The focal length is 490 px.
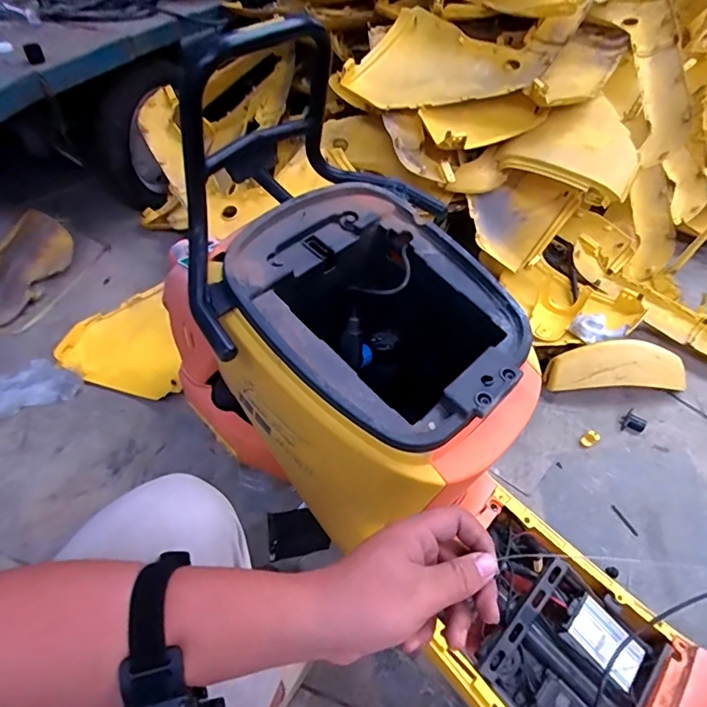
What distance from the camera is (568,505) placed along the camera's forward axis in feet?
3.088

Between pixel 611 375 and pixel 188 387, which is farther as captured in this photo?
pixel 611 375

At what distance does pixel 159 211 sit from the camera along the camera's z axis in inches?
63.74

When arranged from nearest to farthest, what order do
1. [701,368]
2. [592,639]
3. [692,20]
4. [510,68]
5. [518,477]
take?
[592,639], [518,477], [701,368], [510,68], [692,20]

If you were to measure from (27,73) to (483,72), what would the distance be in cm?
111.6

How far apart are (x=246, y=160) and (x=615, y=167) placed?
38.27 inches

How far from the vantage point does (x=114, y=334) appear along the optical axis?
48.26 inches

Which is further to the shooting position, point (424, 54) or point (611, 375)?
point (424, 54)

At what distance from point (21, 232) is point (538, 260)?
140.0 cm

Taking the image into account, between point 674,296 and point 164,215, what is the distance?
1.520 m

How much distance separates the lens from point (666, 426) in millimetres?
1055

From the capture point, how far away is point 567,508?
3.071 ft

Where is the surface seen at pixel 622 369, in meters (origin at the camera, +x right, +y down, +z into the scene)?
(0.584, 0.035, 1.061)

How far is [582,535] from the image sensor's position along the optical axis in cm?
90.3

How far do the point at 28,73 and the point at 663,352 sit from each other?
61.03 inches

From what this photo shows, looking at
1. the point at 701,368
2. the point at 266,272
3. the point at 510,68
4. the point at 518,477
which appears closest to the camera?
the point at 266,272

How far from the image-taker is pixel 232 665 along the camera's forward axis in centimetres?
30.9

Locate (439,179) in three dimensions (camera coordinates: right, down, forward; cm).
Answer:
(21.6, -43.8, 122.3)

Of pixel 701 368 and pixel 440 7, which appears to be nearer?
pixel 701 368

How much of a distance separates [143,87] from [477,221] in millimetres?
1163

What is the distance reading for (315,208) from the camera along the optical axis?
569 millimetres

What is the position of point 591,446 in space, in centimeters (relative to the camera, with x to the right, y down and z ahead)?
(50.1, 19.6, 102.7)

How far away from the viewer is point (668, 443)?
1.032 m
